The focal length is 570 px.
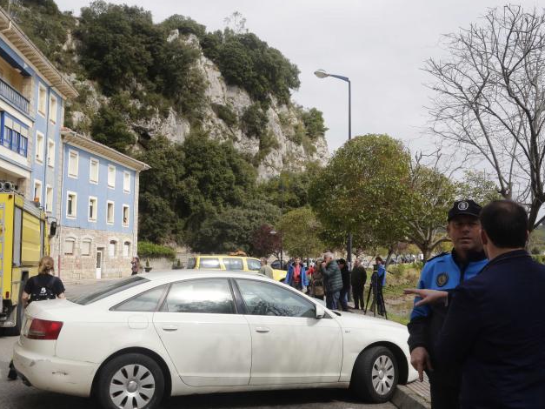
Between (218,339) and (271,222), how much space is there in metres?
59.5

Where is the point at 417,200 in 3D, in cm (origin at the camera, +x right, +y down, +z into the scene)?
(546, -15, 2162)

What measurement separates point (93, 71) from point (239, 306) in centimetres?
6833

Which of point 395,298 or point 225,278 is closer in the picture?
point 225,278

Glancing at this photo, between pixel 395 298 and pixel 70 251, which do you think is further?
pixel 70 251

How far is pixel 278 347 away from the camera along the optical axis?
625 centimetres

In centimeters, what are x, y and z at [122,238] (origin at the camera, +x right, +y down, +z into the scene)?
(-1299, 290, 4868)

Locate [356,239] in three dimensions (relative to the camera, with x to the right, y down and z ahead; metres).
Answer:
(4.35, 1.82, 29.54)

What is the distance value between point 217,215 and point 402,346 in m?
59.0

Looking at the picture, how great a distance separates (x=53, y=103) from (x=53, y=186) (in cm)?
565

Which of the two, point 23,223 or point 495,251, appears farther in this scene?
point 23,223

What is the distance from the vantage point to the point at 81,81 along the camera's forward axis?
6646 centimetres

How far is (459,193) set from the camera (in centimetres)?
2214

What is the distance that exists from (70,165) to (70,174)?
27.1 inches

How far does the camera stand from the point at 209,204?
2600 inches

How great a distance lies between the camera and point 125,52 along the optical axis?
6965 centimetres

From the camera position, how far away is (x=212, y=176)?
67599 mm

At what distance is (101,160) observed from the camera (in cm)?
4506

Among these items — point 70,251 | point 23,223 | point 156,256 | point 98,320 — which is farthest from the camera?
point 156,256

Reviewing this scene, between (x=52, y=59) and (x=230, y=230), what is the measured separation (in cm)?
2953

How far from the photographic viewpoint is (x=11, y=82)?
109 feet

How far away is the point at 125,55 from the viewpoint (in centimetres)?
6959

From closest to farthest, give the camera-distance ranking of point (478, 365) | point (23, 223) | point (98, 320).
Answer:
1. point (478, 365)
2. point (98, 320)
3. point (23, 223)
